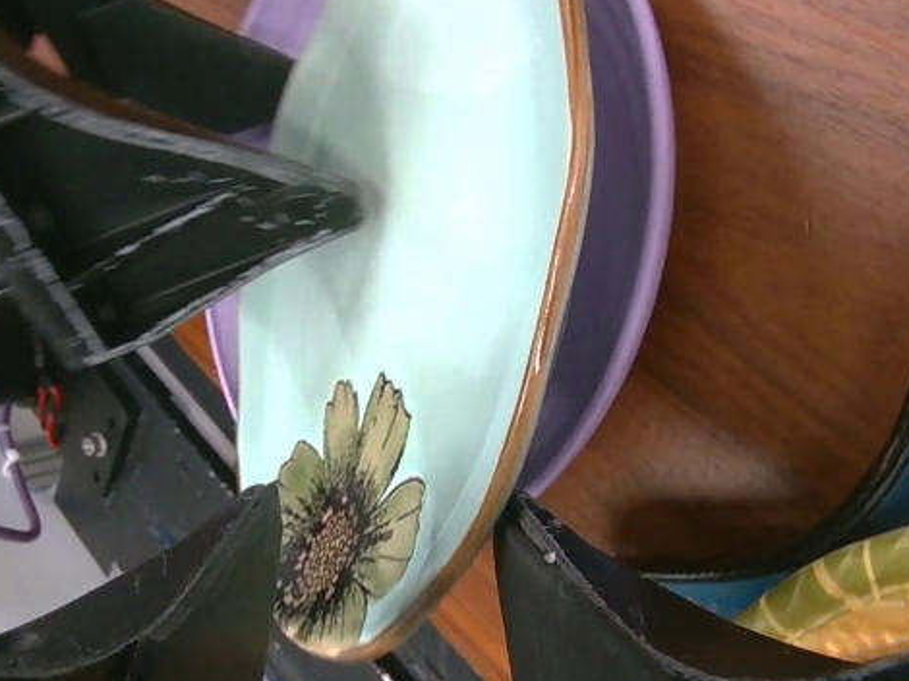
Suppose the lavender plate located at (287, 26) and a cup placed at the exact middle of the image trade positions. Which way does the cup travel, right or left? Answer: left
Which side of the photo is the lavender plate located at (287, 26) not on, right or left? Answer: right
